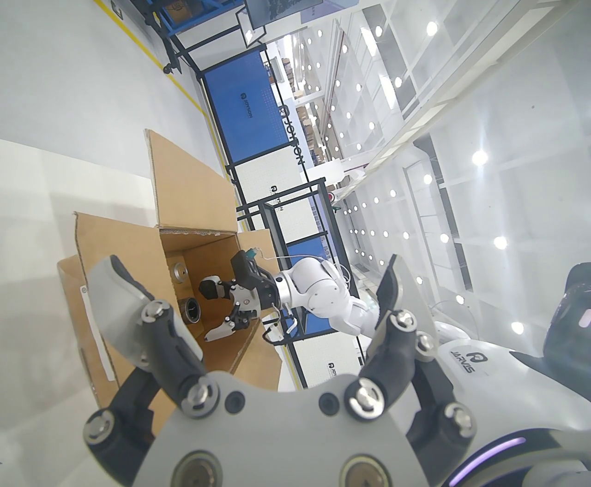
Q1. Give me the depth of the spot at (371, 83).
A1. 461.1 cm

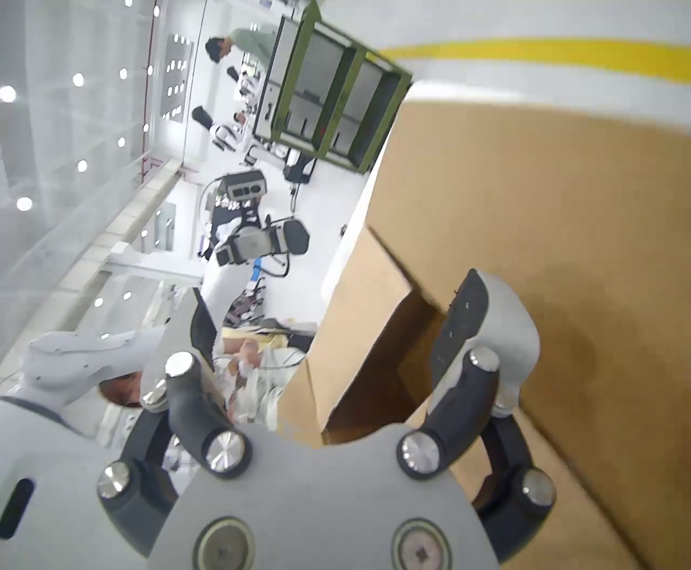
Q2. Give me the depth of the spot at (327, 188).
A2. 271.7 cm

